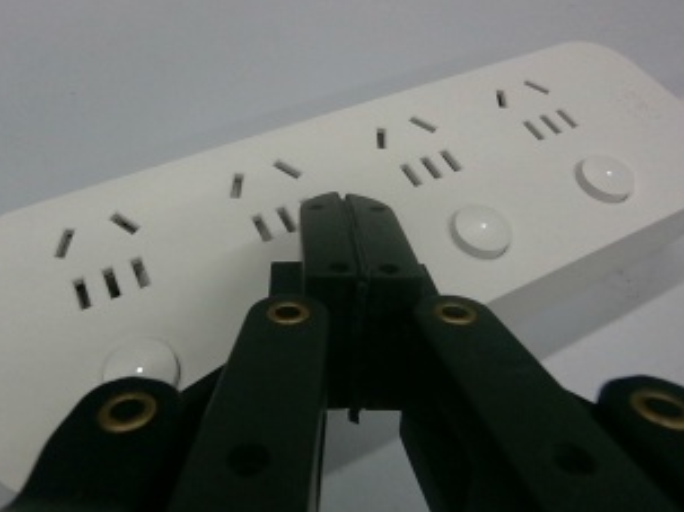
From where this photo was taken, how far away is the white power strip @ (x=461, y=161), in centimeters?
13.4 cm, roughly.
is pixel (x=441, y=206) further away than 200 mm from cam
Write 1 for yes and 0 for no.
0
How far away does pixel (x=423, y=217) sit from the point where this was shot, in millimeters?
It's about 123 mm away.
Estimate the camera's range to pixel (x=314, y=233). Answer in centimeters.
Pixel (x=314, y=233) sits about 9.4 cm away.
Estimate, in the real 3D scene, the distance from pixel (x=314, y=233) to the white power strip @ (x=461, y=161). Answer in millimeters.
Approximately 59 mm.
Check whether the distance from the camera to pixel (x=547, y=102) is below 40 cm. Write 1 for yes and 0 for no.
1
